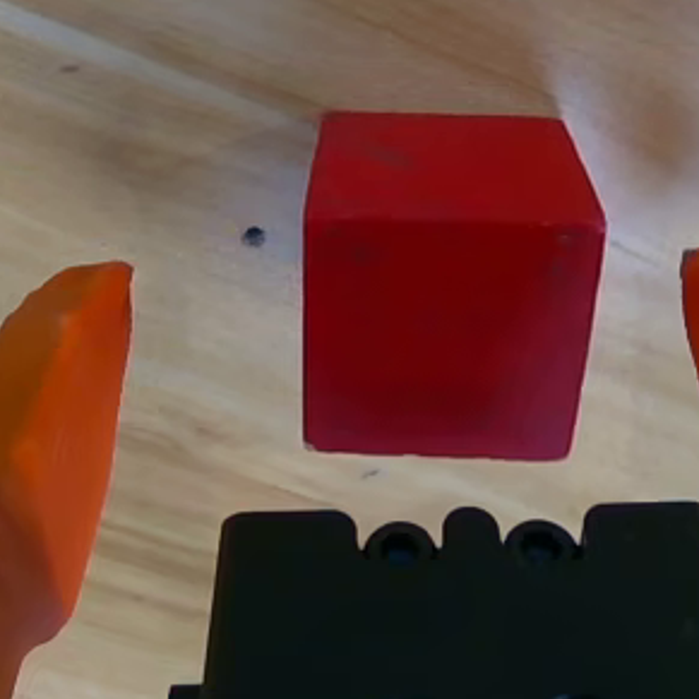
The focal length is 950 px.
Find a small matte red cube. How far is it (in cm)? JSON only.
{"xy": [455, 231], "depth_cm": 12.3}
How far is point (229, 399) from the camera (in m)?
0.189
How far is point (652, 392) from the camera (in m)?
0.184
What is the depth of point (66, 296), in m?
0.122
